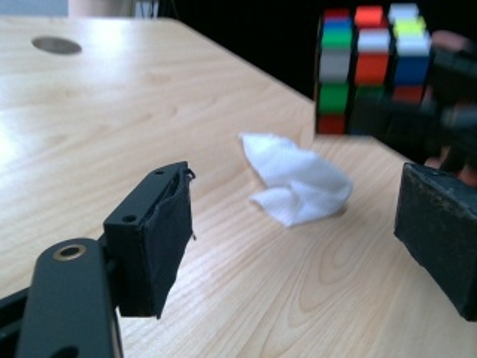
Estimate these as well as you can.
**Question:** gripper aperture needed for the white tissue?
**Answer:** 2.6 in

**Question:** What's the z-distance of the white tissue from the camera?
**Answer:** 11.2 in

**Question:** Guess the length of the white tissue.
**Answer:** 4.0 in

